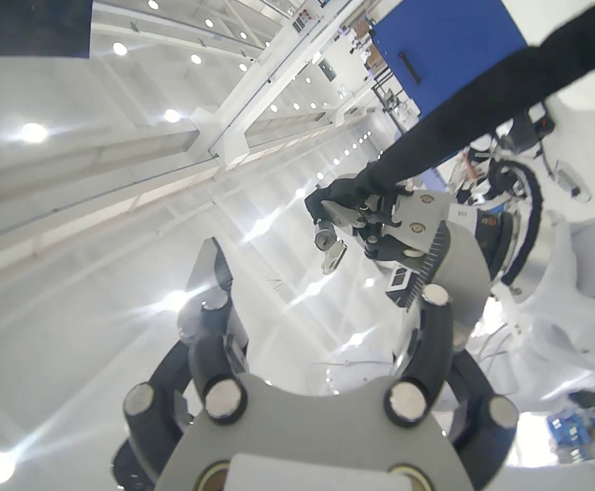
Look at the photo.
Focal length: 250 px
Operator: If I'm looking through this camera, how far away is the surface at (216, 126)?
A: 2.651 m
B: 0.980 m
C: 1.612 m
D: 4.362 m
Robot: D: 4.362 m
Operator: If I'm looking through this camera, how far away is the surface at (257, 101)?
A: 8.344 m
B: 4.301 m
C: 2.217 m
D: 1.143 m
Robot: B: 4.301 m
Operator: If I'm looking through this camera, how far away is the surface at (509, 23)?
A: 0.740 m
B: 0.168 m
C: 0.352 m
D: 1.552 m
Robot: A: 0.740 m
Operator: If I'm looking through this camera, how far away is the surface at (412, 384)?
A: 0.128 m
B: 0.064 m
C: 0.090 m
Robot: B: 0.064 m
